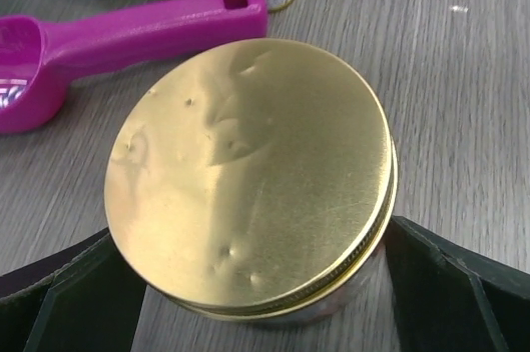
can u tell if the magenta scoop is left or right of gripper Left
If the hand keeps moving straight where it points, how far until the fingertips are level with the magenta scoop? Roughly is fine. 107 mm
Figure out the distance from the fingertips to the gold lid at (248, 178). Roughly is fine. 52 mm
